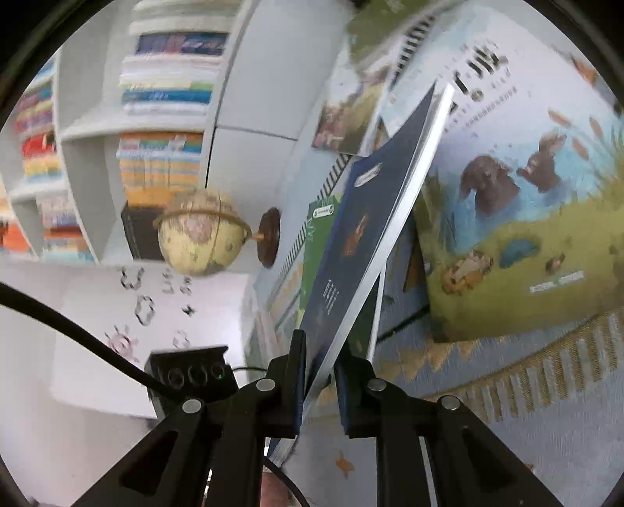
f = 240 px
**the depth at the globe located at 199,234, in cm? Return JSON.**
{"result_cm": 39.1}

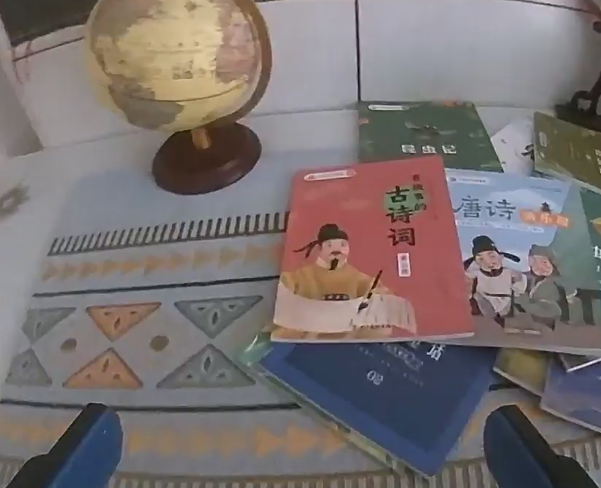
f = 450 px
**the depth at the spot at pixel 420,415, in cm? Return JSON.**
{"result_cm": 31.1}

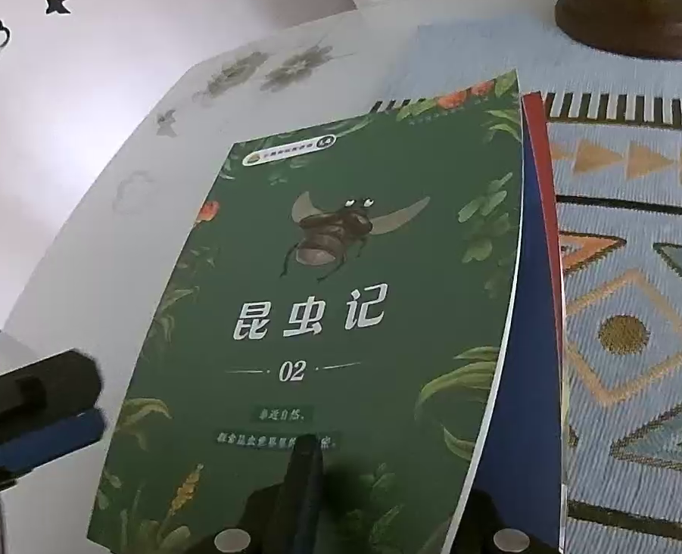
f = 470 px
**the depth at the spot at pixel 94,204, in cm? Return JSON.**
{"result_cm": 47.7}

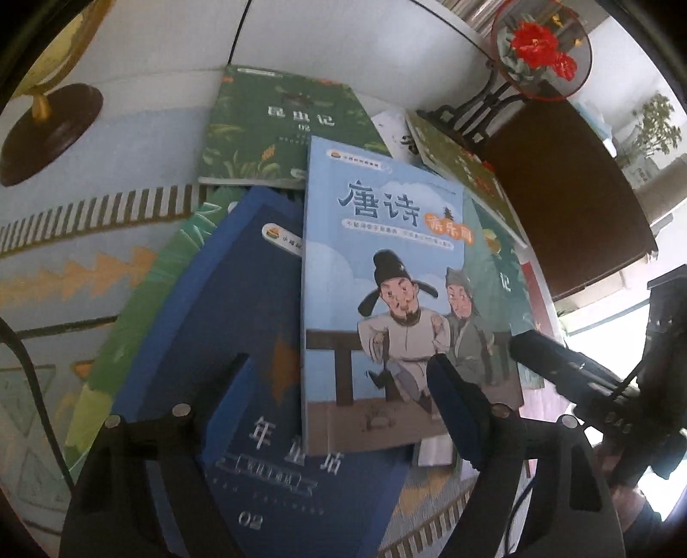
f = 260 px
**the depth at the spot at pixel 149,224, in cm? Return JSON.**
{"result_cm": 12.5}

